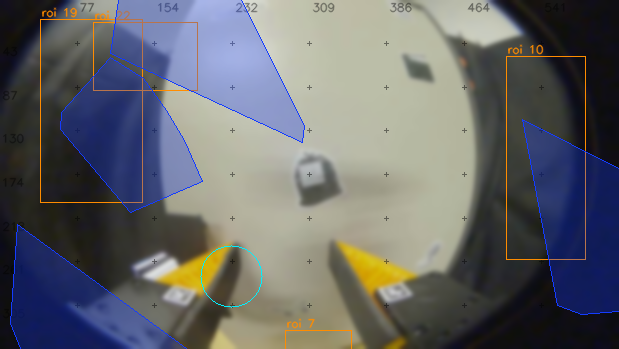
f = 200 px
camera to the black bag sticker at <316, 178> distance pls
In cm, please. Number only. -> 15.7
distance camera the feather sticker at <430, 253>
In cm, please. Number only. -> 16.9
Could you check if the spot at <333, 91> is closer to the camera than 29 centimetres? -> Yep
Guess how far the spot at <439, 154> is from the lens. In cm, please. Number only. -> 16.7
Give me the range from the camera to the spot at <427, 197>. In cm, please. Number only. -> 16.6
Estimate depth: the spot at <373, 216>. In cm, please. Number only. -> 16.2
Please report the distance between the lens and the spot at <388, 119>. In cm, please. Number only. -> 16.1
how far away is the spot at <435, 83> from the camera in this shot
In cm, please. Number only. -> 16.4
